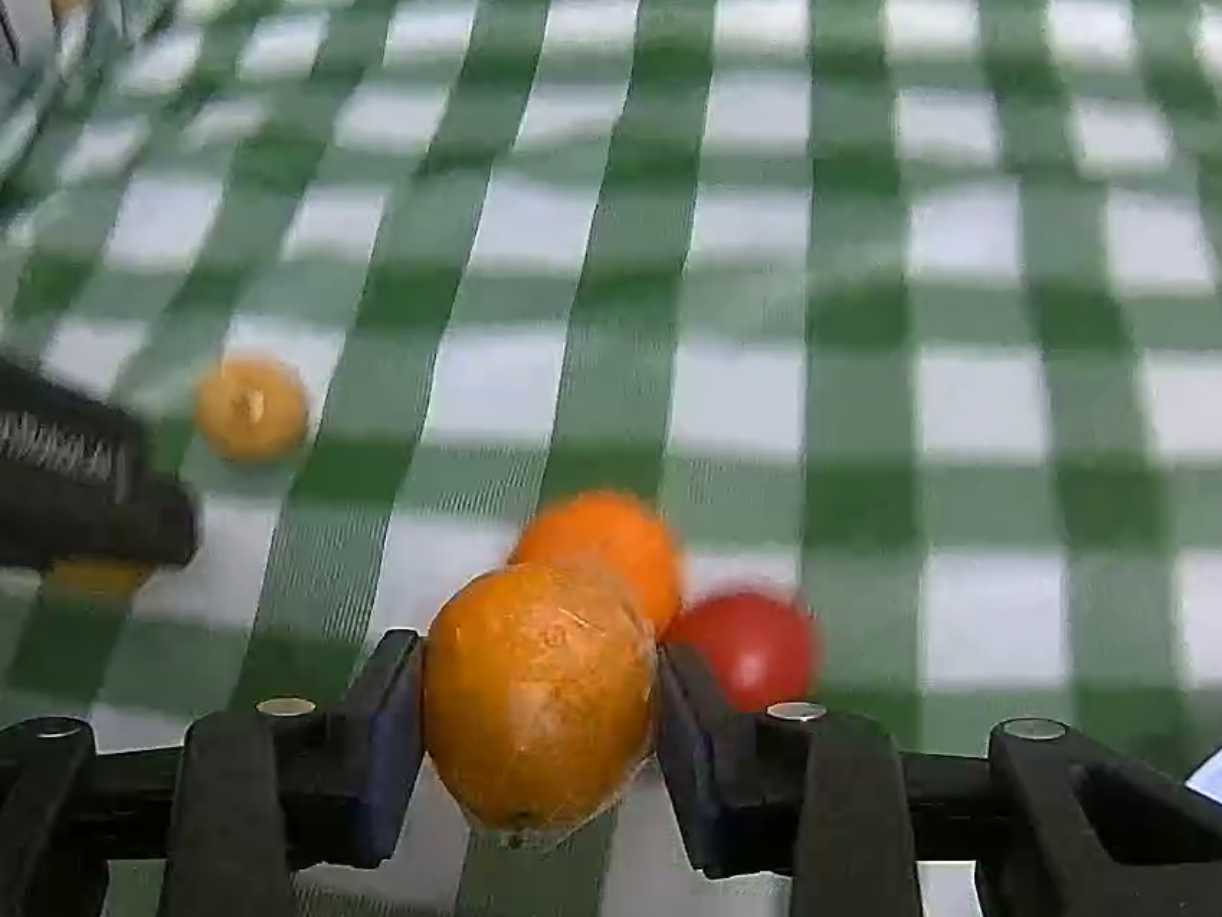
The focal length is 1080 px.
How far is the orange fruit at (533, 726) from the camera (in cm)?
13.8
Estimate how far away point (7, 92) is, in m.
0.37
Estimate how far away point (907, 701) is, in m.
0.21
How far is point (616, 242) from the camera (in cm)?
29.6
